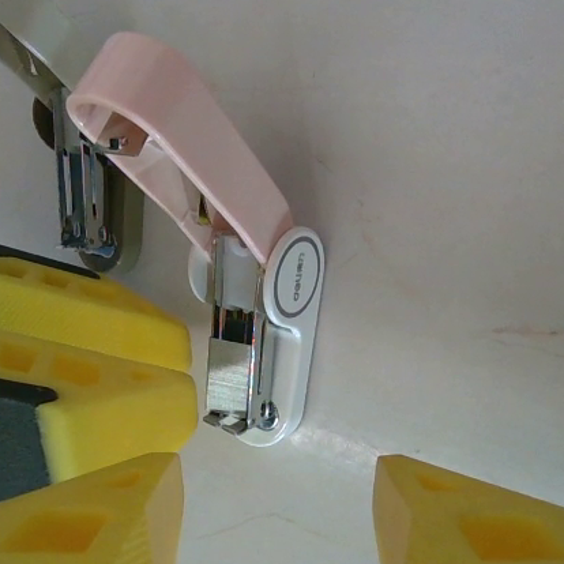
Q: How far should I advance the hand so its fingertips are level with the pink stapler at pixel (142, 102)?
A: 1.1 inches ahead.
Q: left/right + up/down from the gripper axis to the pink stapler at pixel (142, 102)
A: It's 0.9 inches to the left and 2.3 inches up.
